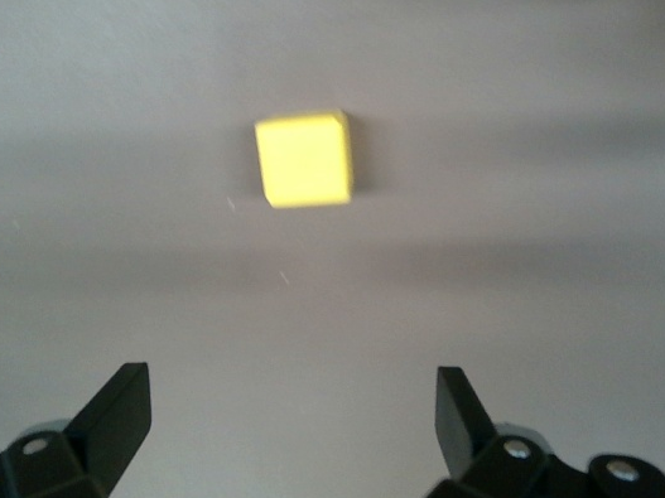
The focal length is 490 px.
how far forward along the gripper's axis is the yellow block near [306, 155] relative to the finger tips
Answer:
Around 13.1cm.
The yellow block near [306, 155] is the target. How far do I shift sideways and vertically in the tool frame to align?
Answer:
0.2cm left / 7.2cm up.
